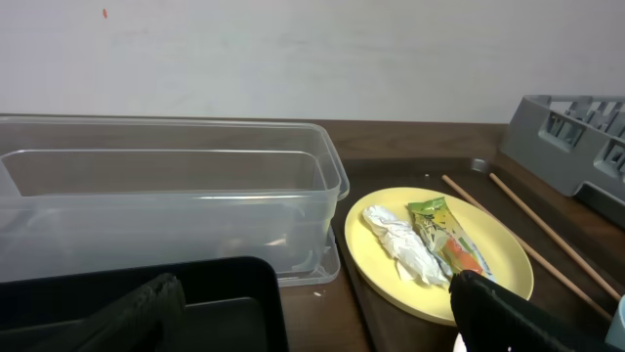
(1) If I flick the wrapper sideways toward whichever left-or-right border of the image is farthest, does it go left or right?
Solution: left
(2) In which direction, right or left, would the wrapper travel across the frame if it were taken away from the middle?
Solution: right
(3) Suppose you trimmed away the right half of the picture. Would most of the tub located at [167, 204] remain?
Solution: yes
